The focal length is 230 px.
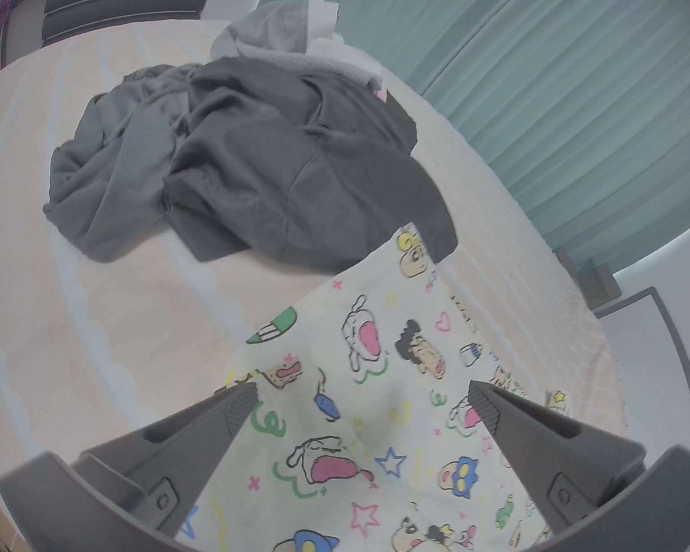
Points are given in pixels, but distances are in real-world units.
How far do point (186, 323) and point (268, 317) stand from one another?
0.052 metres

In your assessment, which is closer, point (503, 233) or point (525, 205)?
point (503, 233)

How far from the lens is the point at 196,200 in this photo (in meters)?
0.121

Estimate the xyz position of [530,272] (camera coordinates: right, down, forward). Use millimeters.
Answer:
(494, -9, 492)

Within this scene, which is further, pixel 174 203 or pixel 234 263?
pixel 234 263

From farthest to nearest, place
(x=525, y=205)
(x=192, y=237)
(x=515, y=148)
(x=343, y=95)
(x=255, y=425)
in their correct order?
(x=525, y=205), (x=515, y=148), (x=343, y=95), (x=192, y=237), (x=255, y=425)

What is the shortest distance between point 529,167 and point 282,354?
60.43 inches

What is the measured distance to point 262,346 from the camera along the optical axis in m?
0.130

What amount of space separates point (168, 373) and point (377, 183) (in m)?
0.204

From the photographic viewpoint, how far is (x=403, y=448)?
14.4 centimetres

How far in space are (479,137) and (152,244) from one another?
1507mm

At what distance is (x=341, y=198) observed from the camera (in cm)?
15.8

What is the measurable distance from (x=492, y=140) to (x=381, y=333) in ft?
4.684

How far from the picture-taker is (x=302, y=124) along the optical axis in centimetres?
17.6

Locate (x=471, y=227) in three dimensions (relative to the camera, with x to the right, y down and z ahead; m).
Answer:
(0.240, -0.093, 0.389)

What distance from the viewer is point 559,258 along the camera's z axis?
3.517 feet

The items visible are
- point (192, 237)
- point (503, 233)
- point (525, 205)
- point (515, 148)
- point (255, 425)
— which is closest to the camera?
point (255, 425)

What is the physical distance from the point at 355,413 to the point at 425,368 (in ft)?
0.268

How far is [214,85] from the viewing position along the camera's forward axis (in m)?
0.122

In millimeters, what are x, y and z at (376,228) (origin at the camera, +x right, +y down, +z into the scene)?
(25, -39, 181)

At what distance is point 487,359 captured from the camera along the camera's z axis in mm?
231

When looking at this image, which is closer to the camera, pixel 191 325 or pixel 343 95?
pixel 191 325

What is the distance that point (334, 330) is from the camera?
0.514 feet
